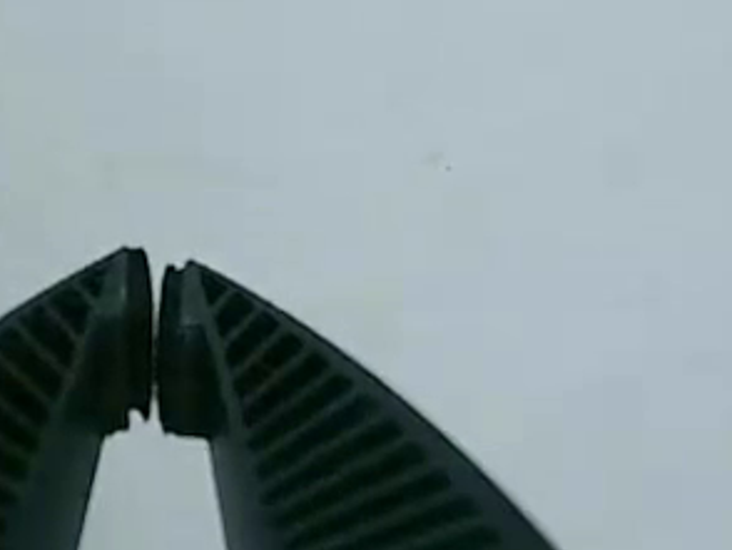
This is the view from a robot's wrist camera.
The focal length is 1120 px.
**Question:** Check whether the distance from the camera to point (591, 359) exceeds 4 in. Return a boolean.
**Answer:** true

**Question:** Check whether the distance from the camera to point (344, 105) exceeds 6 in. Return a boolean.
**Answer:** true

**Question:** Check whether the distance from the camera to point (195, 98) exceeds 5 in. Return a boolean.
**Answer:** true

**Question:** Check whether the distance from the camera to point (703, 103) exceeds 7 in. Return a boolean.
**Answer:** true

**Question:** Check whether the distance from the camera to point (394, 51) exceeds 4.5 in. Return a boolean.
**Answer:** true

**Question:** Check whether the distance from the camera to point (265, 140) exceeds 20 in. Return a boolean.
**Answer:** false

